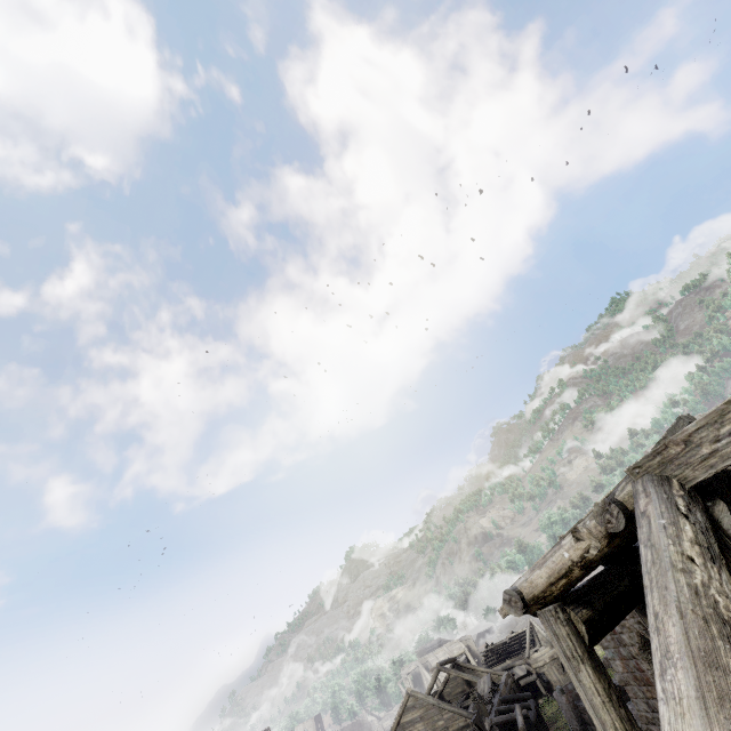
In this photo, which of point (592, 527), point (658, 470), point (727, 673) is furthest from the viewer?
point (592, 527)

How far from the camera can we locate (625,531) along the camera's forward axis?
13.1 ft

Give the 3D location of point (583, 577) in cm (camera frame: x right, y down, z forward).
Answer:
(258, 252, 434)

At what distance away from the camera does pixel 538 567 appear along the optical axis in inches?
184

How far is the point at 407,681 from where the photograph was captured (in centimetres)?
5606

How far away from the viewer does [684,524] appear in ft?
9.56

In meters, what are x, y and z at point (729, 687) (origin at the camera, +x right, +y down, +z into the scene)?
(1.84, 1.63, 1.85)

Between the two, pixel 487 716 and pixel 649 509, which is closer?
pixel 649 509

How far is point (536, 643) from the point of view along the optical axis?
4797cm

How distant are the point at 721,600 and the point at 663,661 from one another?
59 cm

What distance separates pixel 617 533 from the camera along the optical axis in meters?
4.01

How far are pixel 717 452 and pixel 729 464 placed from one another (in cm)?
11

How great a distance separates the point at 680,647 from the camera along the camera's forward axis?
6.91 feet

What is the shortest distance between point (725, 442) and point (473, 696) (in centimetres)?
3889

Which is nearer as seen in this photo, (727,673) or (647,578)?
(727,673)

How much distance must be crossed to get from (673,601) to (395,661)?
96042 mm

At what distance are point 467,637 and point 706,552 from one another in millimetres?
71056

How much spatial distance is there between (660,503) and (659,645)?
136 cm

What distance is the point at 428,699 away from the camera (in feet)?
85.0

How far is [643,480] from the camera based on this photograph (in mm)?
3600

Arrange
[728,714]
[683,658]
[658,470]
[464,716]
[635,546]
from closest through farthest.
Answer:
[728,714], [683,658], [658,470], [635,546], [464,716]

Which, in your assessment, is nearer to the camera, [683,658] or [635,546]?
[683,658]

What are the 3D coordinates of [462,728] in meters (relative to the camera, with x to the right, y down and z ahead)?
(6.50, 24.43, 24.62)
